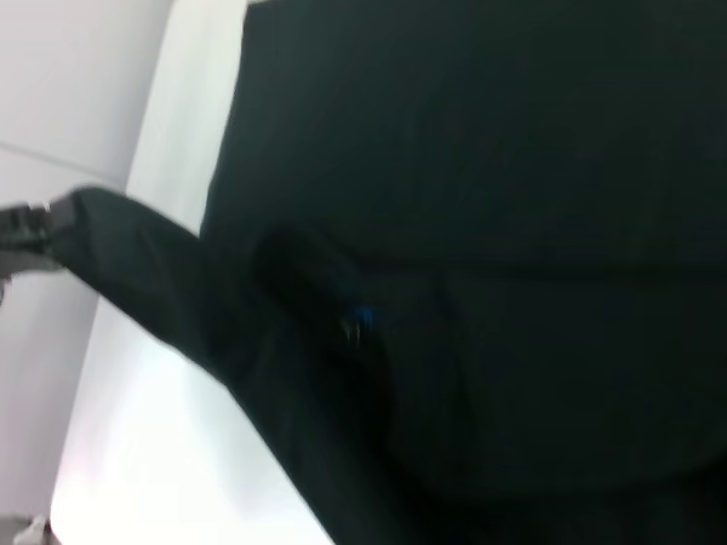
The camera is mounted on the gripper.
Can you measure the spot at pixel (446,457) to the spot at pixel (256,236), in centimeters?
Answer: ~24.2cm
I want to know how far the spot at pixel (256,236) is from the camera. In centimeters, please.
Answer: ~50.0cm
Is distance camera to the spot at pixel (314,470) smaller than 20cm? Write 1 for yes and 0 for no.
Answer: 0
